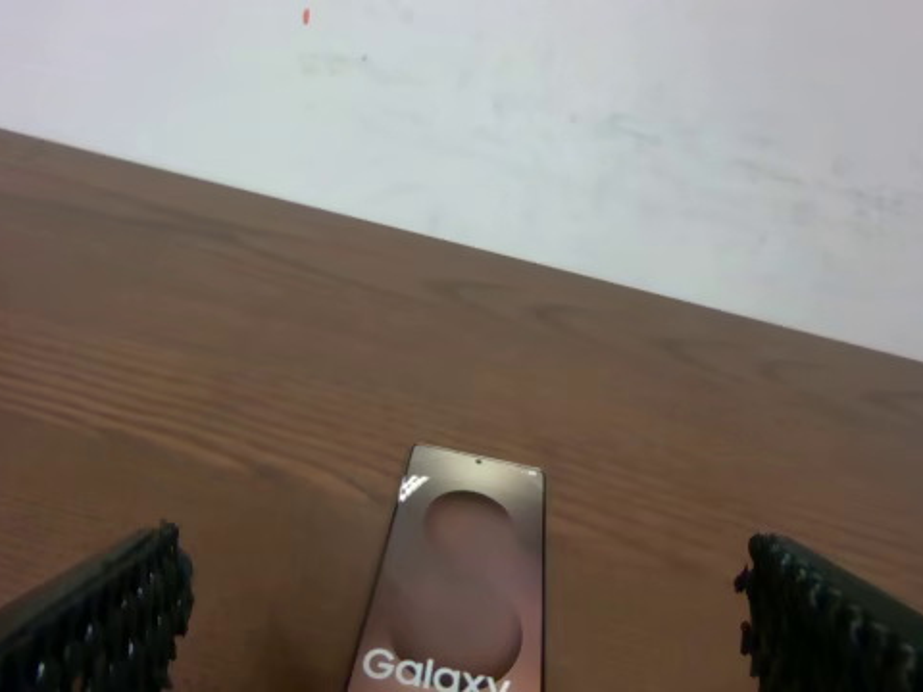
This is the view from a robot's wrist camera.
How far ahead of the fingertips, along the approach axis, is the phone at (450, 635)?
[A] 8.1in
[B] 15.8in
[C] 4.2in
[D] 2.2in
[C] 4.2in

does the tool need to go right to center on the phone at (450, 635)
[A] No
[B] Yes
[A] No

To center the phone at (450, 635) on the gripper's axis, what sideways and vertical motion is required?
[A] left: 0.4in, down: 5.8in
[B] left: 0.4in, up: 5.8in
[A] left: 0.4in, down: 5.8in

